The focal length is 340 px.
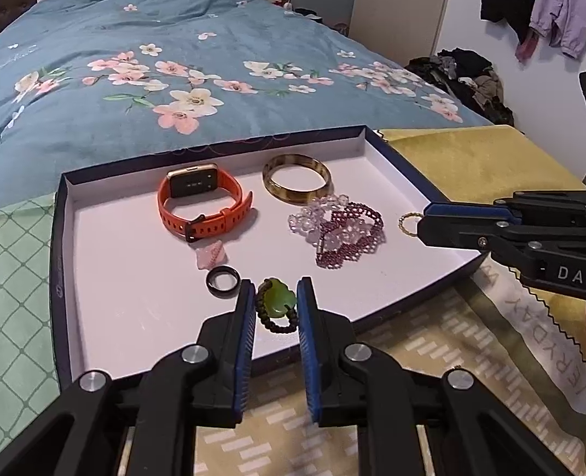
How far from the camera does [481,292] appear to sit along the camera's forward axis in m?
0.239

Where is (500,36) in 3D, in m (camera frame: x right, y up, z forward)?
(1.113, 1.007, 1.277)

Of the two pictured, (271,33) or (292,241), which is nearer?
(292,241)

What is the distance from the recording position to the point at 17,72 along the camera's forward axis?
0.561m

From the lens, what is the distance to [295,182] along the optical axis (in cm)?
29.9

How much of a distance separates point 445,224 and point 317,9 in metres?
2.596

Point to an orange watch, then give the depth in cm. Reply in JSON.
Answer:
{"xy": [204, 203], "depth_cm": 26.3}

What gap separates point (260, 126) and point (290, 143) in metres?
0.210

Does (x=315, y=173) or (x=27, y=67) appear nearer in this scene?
(x=315, y=173)

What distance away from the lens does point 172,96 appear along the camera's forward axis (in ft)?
1.660

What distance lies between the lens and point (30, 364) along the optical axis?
0.480 feet

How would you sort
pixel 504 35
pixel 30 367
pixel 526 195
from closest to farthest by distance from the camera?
pixel 30 367, pixel 526 195, pixel 504 35

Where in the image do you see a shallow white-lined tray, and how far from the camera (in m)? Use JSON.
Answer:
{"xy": [68, 233], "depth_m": 0.210}

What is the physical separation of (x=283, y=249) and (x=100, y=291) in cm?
13.1

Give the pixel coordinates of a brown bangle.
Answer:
(297,179)

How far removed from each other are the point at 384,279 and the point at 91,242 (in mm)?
217

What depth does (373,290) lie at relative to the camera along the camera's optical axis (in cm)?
23.0

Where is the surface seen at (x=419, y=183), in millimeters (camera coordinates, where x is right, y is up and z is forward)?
(117, 48, 291)

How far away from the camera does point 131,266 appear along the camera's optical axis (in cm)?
21.1

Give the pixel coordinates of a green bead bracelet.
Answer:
[277, 300]

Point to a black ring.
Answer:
(222, 280)

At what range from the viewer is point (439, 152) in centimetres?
37.9
